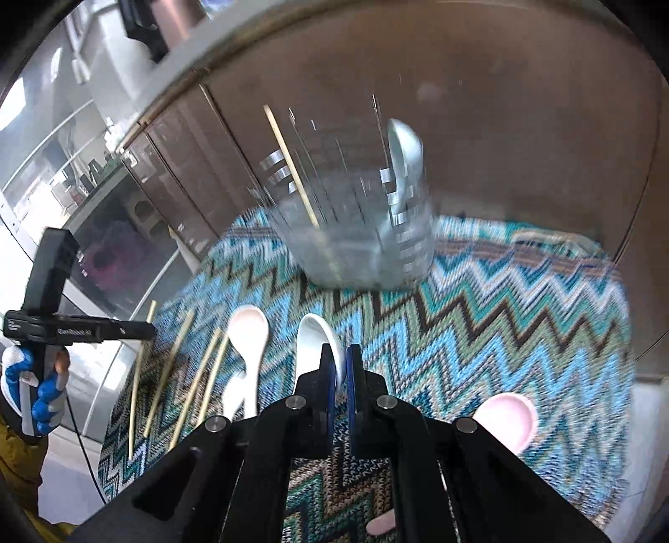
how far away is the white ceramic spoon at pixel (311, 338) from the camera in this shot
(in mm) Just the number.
174

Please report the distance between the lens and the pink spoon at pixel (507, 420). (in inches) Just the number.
5.4

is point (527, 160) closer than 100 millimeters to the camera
no

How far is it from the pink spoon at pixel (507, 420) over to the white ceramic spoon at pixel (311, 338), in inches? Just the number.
6.1

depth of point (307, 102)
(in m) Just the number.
0.242

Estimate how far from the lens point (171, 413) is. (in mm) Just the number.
235

